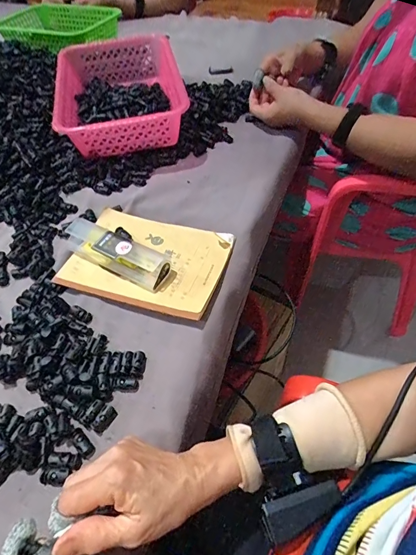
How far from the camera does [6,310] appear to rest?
1.492 ft

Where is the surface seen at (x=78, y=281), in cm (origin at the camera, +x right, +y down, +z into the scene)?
(-17.0, 0.5, 47.3)

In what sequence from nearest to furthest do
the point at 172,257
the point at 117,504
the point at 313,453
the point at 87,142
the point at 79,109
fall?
the point at 117,504 < the point at 313,453 < the point at 172,257 < the point at 87,142 < the point at 79,109

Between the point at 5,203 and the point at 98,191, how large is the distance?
147 mm

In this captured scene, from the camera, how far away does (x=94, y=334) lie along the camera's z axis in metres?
0.426

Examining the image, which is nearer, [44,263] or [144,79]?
[44,263]

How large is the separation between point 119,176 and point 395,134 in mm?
477

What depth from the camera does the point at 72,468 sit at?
334mm

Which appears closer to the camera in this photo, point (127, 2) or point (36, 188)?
point (36, 188)

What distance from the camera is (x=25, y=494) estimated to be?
32.7 centimetres

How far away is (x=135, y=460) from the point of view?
0.290m

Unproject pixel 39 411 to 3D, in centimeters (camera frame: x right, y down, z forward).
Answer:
(-17.2, 13.7, 36.7)

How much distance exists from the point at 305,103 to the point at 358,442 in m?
0.541

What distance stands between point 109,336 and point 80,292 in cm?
7.8

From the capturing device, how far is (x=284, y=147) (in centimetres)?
66.7

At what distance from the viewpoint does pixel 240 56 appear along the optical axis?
1.056 meters

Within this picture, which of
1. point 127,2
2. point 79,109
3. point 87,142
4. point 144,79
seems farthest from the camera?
point 127,2

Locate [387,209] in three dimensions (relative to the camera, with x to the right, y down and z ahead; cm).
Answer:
(34.1, -12.9, 68.3)

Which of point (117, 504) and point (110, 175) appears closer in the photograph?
point (117, 504)

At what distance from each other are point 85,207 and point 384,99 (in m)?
0.562

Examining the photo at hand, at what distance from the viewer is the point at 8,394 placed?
1.280 ft

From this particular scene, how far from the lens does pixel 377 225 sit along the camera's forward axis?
28.59 inches

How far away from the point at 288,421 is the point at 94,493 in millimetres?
168
